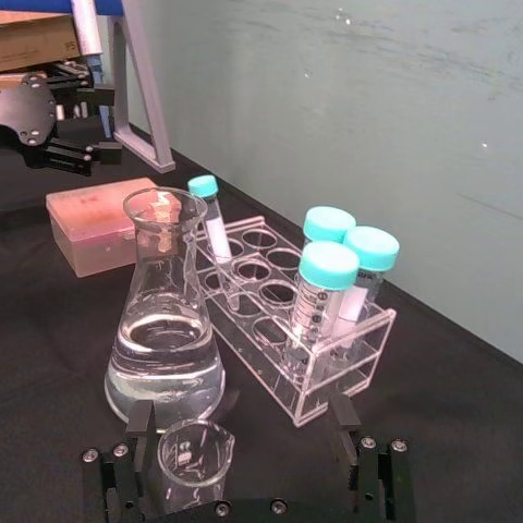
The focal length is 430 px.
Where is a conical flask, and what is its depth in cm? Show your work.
Position in the image: (163, 360)
Opposite edges: (159, 427), (185, 192)
Size in pixels = √((185 - 159)² + (427 - 192)²) = 236 px
Real size ≈ 15.2 cm
Distance = focal length × real size / size in pixels = 430 × 15.2 / 236 = 27.7 cm
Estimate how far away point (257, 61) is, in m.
1.015
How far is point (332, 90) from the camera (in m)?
0.870
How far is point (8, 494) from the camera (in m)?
0.245
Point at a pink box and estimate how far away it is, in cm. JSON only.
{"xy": [90, 226], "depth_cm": 40.1}
